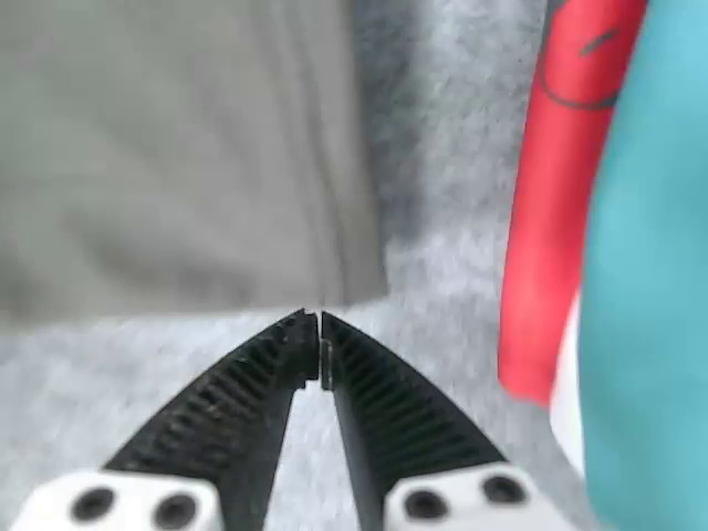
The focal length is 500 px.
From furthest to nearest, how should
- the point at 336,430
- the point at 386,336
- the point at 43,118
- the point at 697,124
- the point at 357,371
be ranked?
the point at 336,430 → the point at 386,336 → the point at 43,118 → the point at 357,371 → the point at 697,124

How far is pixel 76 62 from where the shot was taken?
0.421 ft

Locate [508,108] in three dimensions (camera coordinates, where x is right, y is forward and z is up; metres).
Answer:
(0.041, 0.128, 0.038)

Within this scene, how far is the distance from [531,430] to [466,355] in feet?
0.141

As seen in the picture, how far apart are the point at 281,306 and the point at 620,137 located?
104 millimetres

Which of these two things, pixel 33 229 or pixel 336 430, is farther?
pixel 336 430

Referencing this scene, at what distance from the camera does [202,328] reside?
0.551ft

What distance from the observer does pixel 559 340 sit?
0.138 m

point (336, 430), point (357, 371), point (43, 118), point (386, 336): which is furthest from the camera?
point (336, 430)

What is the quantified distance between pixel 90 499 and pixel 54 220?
103mm

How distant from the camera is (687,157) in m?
0.087

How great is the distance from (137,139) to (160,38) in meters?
0.028

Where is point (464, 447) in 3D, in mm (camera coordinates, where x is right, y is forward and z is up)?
(20, 88, -33)

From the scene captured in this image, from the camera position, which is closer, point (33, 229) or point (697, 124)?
point (697, 124)

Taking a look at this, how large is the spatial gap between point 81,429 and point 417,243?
15.1 cm

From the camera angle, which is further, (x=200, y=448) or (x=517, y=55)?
(x=517, y=55)

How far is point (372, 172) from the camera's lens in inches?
5.42

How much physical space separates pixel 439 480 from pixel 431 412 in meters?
0.020

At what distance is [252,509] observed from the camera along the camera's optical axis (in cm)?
8.9

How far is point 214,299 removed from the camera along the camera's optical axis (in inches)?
6.37

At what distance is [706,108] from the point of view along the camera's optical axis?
0.083 metres

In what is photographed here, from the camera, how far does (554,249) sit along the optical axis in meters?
0.130

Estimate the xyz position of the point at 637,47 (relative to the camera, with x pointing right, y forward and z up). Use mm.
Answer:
(52, 90, 38)
